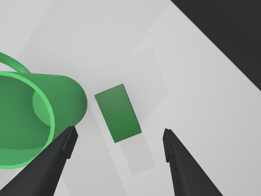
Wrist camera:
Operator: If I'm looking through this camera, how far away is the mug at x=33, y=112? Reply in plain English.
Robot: The distance between the lens and the mug at x=33, y=112 is 19.2 centimetres.
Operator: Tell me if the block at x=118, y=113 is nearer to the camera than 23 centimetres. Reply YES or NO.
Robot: YES
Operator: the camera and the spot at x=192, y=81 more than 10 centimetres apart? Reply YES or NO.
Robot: YES
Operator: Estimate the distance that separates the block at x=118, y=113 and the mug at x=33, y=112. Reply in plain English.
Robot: Measured point to point, the block at x=118, y=113 and the mug at x=33, y=112 are 11.7 centimetres apart.
